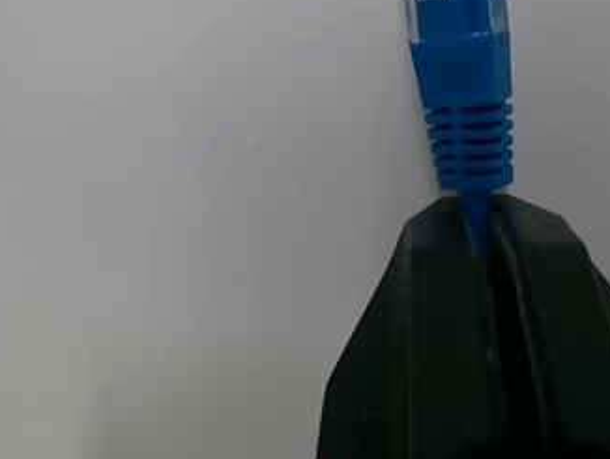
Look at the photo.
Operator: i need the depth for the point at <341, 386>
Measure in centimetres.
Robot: 6.7 cm
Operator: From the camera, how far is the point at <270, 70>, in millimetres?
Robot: 107 mm
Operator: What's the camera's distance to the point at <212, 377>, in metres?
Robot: 0.115 m
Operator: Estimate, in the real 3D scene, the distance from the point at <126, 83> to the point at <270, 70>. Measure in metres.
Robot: 0.021 m
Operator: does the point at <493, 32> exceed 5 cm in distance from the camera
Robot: yes
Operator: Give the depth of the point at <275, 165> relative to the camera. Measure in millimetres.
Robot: 110 mm
